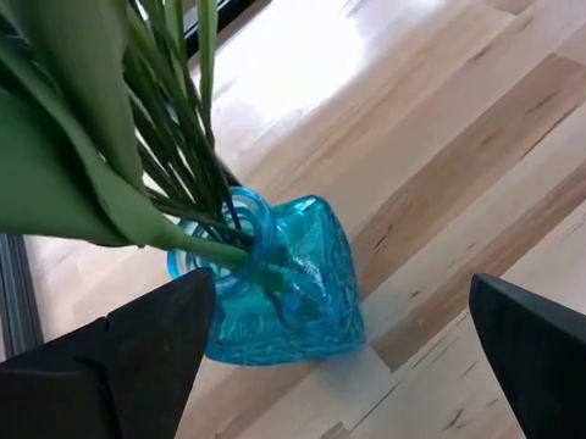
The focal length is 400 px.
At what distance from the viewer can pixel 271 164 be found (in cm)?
33.1

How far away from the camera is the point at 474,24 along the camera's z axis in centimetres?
30.5

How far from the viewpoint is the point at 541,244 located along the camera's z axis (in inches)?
8.38

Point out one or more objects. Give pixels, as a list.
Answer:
- blue glass vase [287,290]

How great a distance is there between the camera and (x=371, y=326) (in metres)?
0.234

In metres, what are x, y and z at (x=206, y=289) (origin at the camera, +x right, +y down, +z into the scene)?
(-0.021, 0.018, 0.100)

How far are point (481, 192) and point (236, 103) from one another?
0.247 meters

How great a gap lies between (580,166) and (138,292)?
0.327 metres

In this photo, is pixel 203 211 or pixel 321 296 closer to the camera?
pixel 203 211

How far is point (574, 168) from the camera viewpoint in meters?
0.223

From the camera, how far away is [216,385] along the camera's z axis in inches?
10.26

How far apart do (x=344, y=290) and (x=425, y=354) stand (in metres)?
0.070

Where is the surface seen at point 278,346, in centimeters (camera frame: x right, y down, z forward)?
(-0.6, 5.8, 17.9)

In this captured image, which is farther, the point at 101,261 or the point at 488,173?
the point at 101,261

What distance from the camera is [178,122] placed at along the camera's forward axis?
125 millimetres

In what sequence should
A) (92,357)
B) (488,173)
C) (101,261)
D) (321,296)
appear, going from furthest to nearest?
(101,261) → (488,173) → (321,296) → (92,357)

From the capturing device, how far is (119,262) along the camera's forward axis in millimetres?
356

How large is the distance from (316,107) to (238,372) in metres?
0.218
